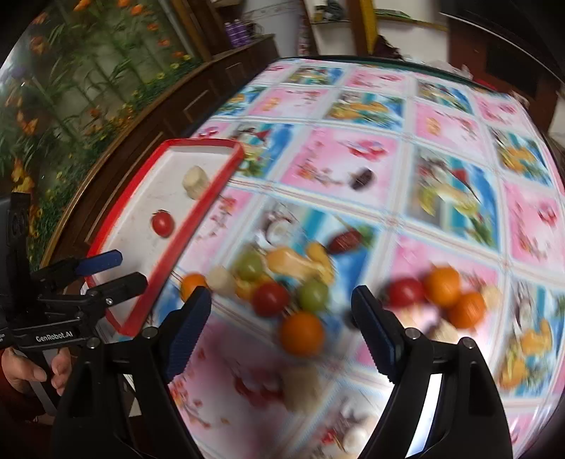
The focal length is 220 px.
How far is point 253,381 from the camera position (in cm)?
15.5

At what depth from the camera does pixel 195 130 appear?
0.404 m

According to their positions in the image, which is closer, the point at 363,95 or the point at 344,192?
the point at 344,192

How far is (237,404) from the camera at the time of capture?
0.145m

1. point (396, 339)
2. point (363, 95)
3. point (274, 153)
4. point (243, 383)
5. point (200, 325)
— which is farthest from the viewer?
point (363, 95)

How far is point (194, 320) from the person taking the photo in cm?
8.6

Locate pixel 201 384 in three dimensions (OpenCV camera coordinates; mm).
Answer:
(-75, 144, 160)

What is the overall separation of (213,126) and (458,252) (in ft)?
1.440

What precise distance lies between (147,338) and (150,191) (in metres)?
0.338

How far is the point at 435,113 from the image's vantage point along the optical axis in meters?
0.253

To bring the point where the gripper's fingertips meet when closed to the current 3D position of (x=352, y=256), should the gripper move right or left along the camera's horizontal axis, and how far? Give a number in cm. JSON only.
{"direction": "right", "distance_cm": 6.4}

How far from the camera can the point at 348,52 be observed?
1.019 m

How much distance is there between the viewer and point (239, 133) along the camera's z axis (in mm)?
338

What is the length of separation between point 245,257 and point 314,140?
0.616 ft

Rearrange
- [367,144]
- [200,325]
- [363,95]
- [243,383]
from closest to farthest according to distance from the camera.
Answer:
[200,325], [243,383], [367,144], [363,95]

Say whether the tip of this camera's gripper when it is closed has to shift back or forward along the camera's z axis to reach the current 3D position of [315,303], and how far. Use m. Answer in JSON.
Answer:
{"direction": "forward", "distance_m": 0.030}

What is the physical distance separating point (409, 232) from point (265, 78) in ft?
1.572

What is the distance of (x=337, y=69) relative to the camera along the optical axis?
0.404m

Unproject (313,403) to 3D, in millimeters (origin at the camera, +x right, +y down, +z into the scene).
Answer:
(27, 137, 134)

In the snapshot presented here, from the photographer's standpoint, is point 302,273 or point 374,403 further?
point 302,273

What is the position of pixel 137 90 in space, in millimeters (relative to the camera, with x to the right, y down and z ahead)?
(-723, -723, 748)

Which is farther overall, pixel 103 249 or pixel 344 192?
pixel 103 249

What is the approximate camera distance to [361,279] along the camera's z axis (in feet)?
0.578

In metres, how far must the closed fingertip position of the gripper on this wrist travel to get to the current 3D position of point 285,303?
0.041

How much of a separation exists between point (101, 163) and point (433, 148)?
3.556 ft

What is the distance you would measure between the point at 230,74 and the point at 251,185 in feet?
4.260

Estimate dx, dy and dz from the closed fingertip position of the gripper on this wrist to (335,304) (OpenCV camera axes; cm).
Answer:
(4.6, 2.4, 4.3)
